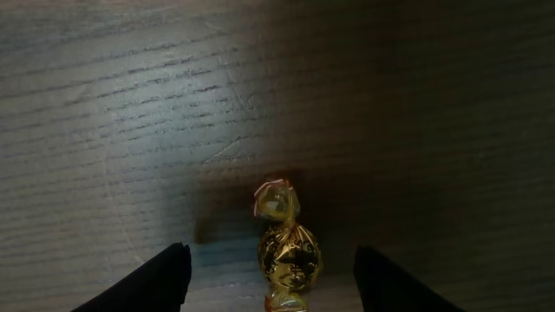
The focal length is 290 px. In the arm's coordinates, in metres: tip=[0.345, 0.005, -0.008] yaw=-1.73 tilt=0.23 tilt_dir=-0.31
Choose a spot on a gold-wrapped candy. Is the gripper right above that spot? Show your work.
Gold-wrapped candy: pixel (288, 250)
Where the gripper would land: (276, 245)
Error right in the image ~ 0.004 m
Error up in the image ~ 0.003 m
Image right, in the arm's axes = (cos(yaw), sin(yaw)) = (cos(-1.73), sin(-1.73)) = (-0.159, -0.987)
Image up, in the arm's axes = (-sin(yaw), cos(yaw)) = (0.987, -0.159)
Move = error right * image right + error up * image up = 0.004 * (-0.159, -0.987) + 0.003 * (0.987, -0.159) = (0.002, -0.004) m
New position = tip + move = (0.345, 0.005) + (0.002, -0.004) = (0.347, 0.001) m
Distance to move = sqrt(0.002**2 + (-0.004)**2) = 0.004 m
Lined up (within 0.02 m)? 0.004 < 0.02, so yes
